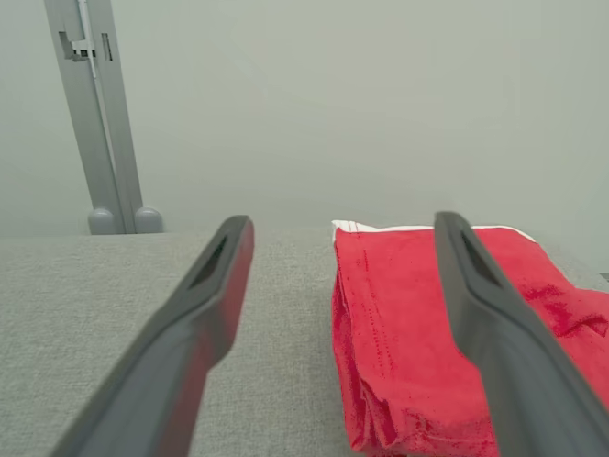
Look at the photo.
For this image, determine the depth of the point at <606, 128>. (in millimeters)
711 millimeters or so.
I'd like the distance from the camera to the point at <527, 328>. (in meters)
Maybe 0.075 meters.
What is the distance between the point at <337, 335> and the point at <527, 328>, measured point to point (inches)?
Best guess: 7.1 inches.
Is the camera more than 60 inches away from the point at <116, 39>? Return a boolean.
False
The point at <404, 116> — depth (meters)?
Estimated at 0.675 meters.
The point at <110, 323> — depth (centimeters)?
Approximately 32.5 centimeters.
